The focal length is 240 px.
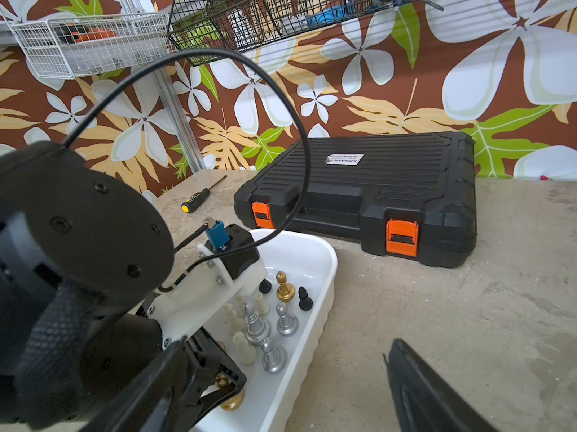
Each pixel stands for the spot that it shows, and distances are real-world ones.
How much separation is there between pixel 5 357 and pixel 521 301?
392 mm

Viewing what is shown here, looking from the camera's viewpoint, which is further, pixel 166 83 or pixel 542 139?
pixel 166 83

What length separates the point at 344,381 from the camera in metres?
0.238

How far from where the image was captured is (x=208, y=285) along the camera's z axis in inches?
7.25

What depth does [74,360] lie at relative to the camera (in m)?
0.075

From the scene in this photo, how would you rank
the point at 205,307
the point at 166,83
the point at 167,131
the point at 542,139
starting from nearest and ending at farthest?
the point at 205,307, the point at 542,139, the point at 166,83, the point at 167,131

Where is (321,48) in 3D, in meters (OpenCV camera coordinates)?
(0.068, -0.322, 0.499)

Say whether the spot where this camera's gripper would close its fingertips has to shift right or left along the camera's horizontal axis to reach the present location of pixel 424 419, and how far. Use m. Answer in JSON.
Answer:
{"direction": "right", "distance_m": 0.042}

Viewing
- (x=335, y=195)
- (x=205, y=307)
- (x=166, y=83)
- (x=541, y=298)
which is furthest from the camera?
(x=166, y=83)

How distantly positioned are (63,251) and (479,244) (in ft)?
1.373

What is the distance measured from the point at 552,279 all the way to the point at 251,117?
651 millimetres

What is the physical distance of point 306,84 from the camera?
55.5 cm

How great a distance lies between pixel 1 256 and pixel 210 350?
0.432 ft

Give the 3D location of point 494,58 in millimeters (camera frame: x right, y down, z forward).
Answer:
(328, -235, 391)

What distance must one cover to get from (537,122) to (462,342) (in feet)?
1.285

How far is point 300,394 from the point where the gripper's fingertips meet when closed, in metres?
0.181

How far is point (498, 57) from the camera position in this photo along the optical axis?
0.388m

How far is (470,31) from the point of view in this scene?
0.386 m

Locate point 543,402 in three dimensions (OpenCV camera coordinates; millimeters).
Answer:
(203, 139, 197)

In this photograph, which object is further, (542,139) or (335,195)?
(542,139)

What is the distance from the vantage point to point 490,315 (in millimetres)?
257

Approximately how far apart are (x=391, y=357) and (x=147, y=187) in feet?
2.703

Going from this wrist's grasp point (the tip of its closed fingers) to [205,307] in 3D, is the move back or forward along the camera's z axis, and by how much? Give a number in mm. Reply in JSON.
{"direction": "forward", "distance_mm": 80}

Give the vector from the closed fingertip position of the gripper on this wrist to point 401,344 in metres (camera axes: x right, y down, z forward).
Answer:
(0.042, -0.006, -0.005)

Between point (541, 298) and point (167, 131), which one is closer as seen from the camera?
point (541, 298)

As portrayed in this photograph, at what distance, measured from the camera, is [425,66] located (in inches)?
17.19

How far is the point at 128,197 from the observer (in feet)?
0.364
